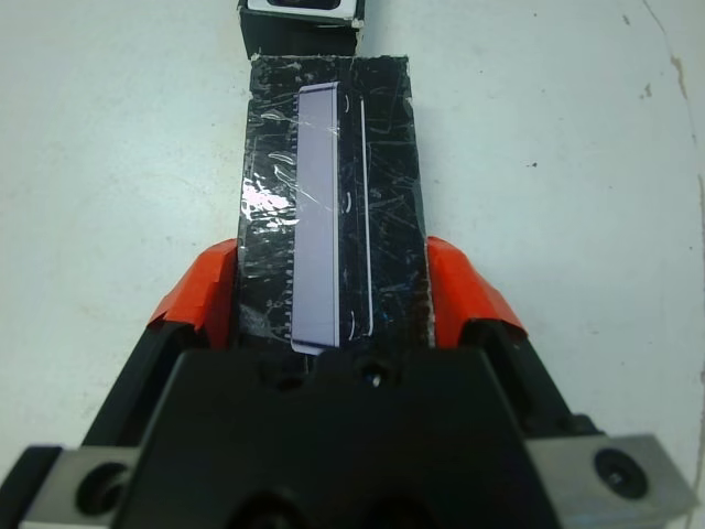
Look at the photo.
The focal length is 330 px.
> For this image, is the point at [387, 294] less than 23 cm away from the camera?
Yes
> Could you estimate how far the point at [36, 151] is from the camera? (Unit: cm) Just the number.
13.4
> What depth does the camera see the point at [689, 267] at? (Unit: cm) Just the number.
12.4
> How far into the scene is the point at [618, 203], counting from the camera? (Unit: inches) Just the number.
5.2
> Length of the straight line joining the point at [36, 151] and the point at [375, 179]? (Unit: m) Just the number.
0.139
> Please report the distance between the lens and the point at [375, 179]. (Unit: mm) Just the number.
109
